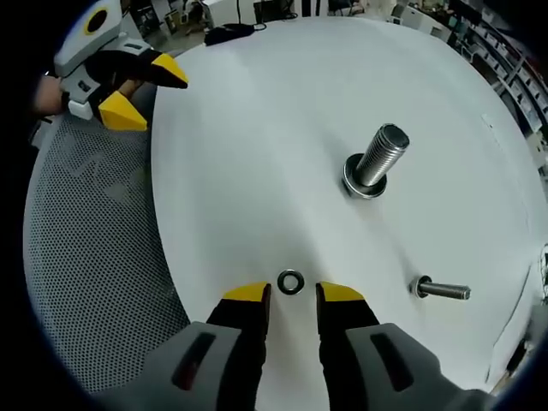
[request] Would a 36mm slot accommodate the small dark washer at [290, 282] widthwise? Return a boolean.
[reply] True
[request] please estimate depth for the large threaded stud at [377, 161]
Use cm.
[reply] Approximately 9.8cm.
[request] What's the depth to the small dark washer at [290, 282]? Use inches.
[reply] Somewhere near 5.0in.
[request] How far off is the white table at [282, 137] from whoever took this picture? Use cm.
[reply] 16.2cm.
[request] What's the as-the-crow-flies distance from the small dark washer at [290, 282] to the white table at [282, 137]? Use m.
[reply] The distance is about 0.127m.
